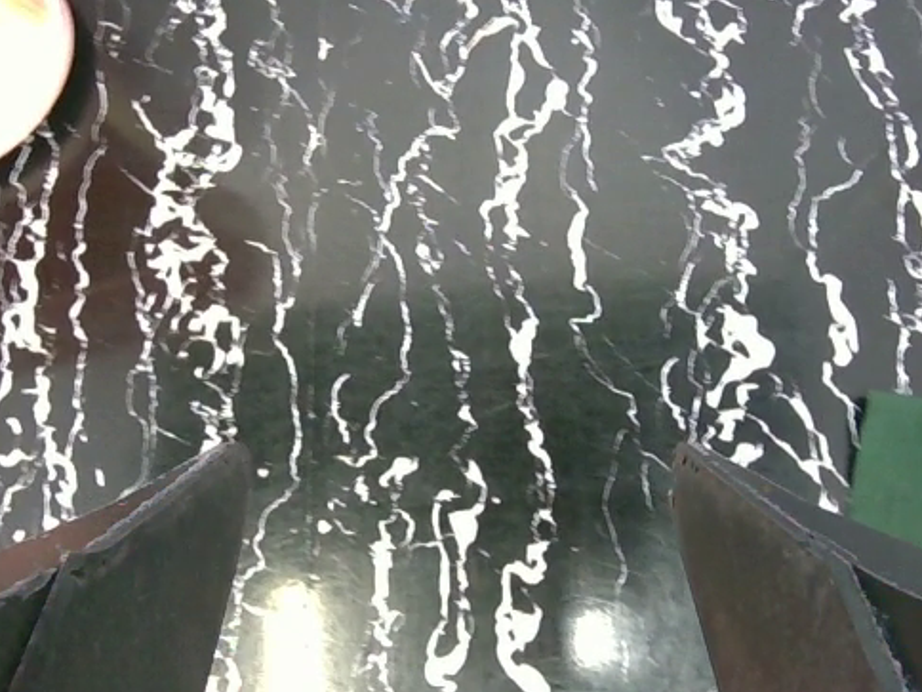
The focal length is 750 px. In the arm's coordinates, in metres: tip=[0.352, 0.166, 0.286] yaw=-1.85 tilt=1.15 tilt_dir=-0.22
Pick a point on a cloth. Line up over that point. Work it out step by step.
Cloth: pixel (909, 471)
Spot straight below the gripper: (530, 534)
Gap right in the picture ≈ 0.197 m
Gap up in the picture ≈ 0.028 m
Picture right, in the arm's axes = (cos(yaw), sin(yaw)) = (cos(-1.85), sin(-1.85)) = (-0.276, -0.961)
Picture up, in the arm's axes = (-sin(yaw), cos(yaw)) = (0.961, -0.276)
Move = gap right × picture right + gap up × picture up = 0.197 × (-0.276, -0.961) + 0.028 × (0.961, -0.276) = (-0.027, -0.197) m
Target = tip + move = (0.352, 0.166) + (-0.027, -0.197) = (0.325, -0.031) m
Distance to move = √((-0.027)² + (-0.197)²) = 0.199 m
Lined up before moving (within 0.02 m)? 0.199 ≥ 0.02, so no
